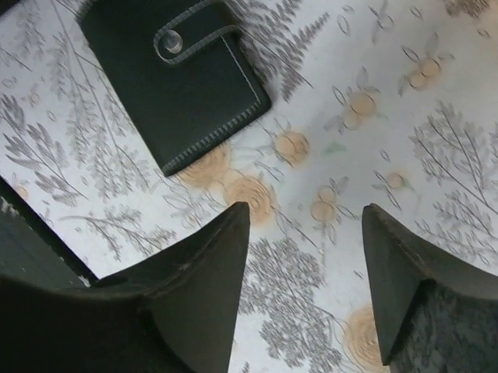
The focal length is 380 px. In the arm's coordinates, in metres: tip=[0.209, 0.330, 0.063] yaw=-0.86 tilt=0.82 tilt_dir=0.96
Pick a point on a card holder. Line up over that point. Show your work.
Card holder: pixel (161, 32)
Going straight down, the gripper lands at: (333, 189)
Error right in the image ≈ -0.084 m
Error up in the image ≈ 0.083 m
Image right, in the arm's axes = (cos(yaw), sin(yaw)) = (cos(-0.86), sin(-0.86)) = (0.652, -0.758)
Image up, in the arm's axes = (-sin(yaw), cos(yaw)) = (0.758, 0.652)
Move = error right * image right + error up * image up = -0.084 * (0.652, -0.758) + 0.083 * (0.758, 0.652) = (0.008, 0.118) m
Target = tip + move = (0.209, 0.330) + (0.008, 0.118) = (0.217, 0.448) m
Distance to move = sqrt(0.008^2 + 0.118^2) = 0.118 m
Lined up to begin with (within 0.02 m)? 0.118 >= 0.02, so no
